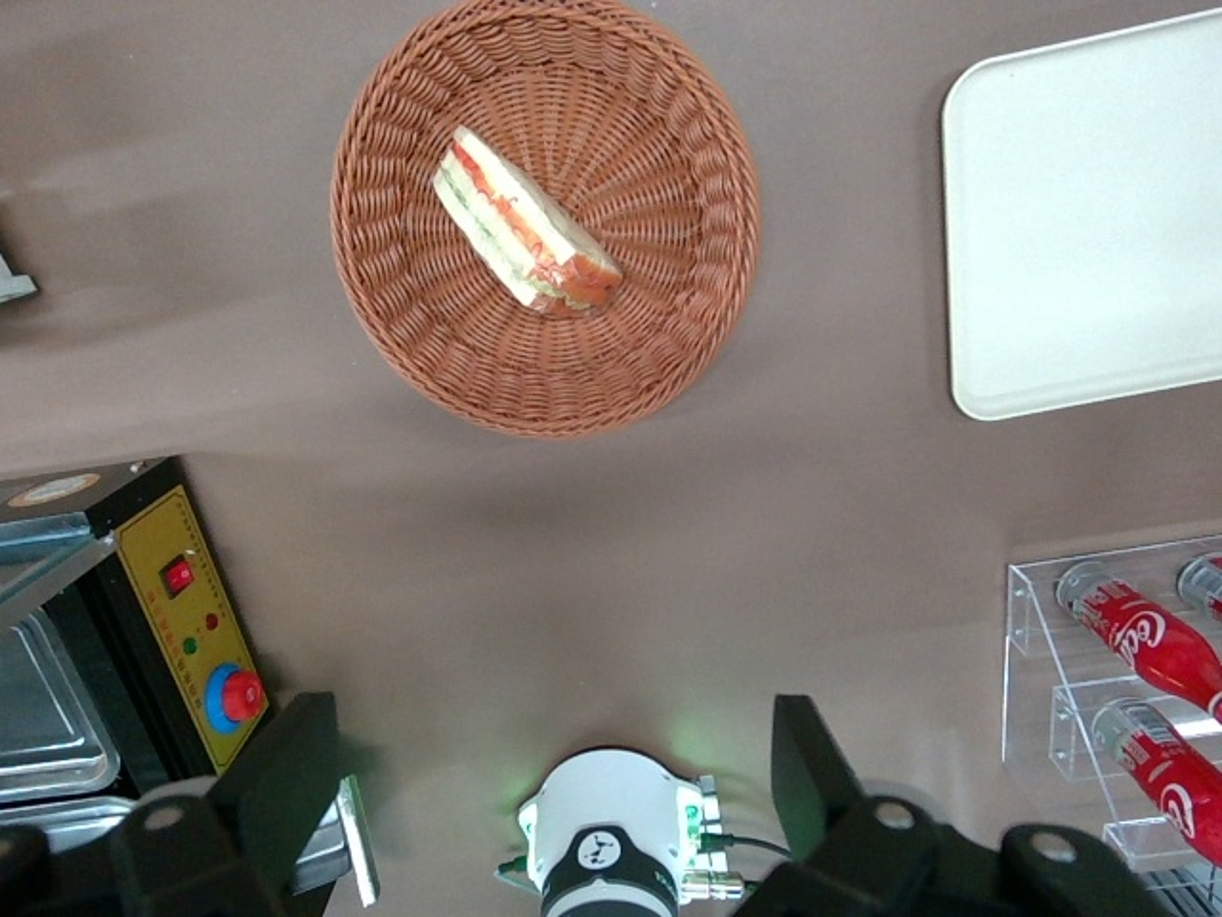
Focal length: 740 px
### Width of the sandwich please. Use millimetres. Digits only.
60

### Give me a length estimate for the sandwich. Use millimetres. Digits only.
140

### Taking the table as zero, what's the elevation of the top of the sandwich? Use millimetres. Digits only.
131

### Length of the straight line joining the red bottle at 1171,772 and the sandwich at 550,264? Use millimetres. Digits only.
571

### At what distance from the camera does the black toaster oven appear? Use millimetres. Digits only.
550

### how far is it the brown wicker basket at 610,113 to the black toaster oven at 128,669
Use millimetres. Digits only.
537

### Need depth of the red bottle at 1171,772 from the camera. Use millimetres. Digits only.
539

